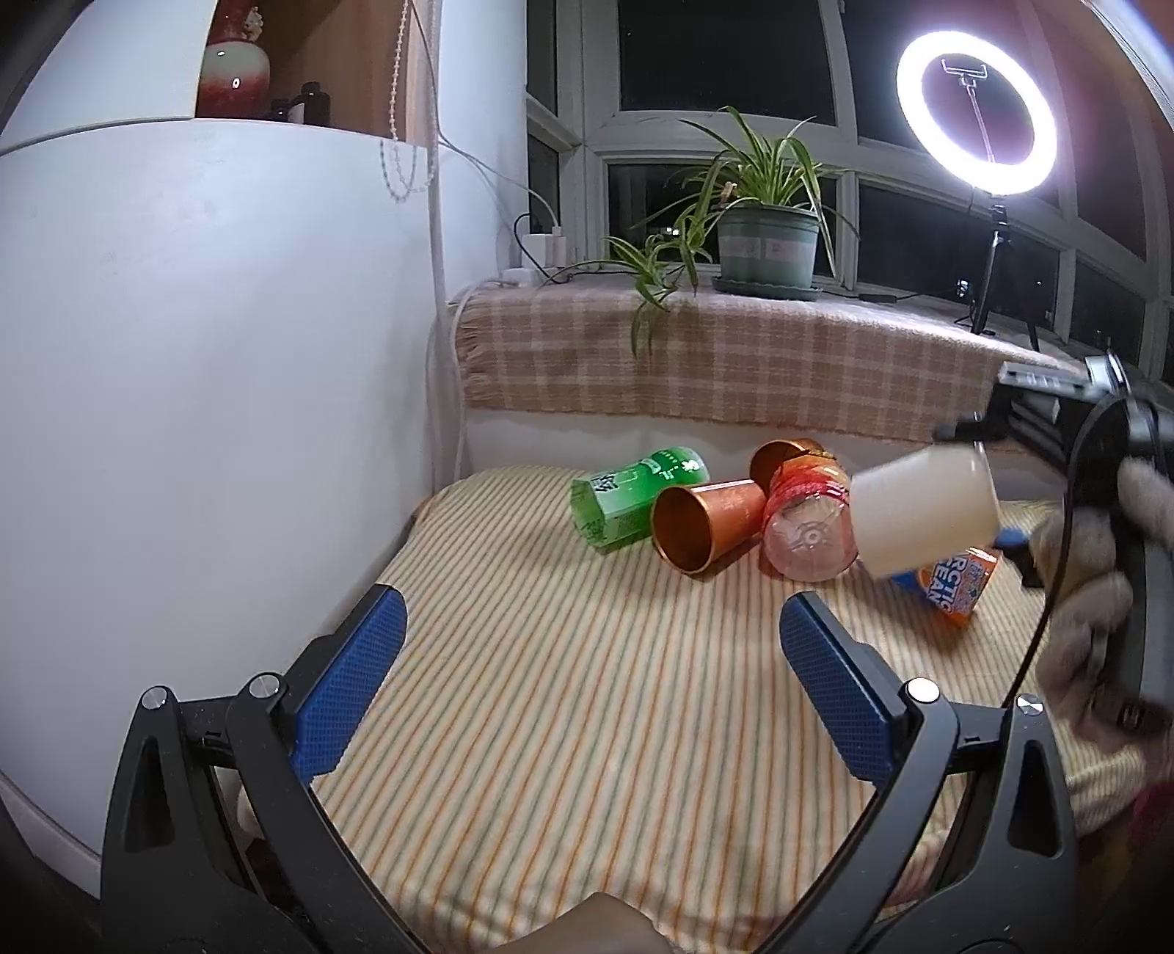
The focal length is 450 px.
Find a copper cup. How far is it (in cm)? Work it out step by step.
Pixel: (727, 518)
Opposite edges: (706, 485), (713, 564)
Apparent span = √((713 − 706)² + (564 − 485)²) = 79 px
Physical span ≈ 6.1 cm
Depth = focal length × physical span / apparent span = 450 × 6.1 / 79 = 34.7 cm
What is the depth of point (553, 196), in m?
0.995
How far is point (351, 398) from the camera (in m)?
0.373
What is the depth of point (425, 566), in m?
0.369
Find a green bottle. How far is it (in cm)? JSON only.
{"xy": [609, 505], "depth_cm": 36.0}
